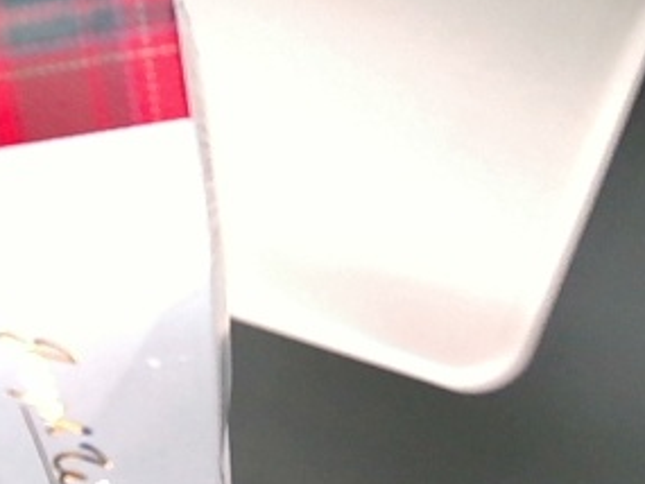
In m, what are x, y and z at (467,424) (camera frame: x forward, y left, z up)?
(0.503, -0.081, -0.104)

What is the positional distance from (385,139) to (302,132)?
0.04 meters

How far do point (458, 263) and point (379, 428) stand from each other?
102 mm

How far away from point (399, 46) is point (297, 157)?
7.8cm

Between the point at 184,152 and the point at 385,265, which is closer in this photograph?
the point at 184,152

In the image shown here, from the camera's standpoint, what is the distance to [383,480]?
0.50 meters

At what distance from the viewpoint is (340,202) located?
1.605 ft

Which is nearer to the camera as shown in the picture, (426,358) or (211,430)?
(211,430)

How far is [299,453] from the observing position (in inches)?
19.56

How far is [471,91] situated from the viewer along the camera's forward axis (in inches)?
19.28

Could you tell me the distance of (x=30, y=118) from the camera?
98 millimetres

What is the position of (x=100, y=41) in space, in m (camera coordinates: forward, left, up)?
(0.101, 0.025, 0.023)

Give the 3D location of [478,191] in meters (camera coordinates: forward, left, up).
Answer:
(0.494, -0.082, 0.026)

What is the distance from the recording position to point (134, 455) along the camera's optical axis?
0.10 metres

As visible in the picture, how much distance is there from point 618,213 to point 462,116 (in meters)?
0.10

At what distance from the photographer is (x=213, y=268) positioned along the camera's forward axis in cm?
10.7

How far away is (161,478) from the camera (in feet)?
0.34

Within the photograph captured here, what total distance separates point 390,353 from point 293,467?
3.37 inches

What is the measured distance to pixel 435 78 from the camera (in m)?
0.49

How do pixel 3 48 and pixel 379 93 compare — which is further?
pixel 379 93

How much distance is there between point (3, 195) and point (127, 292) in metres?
0.02
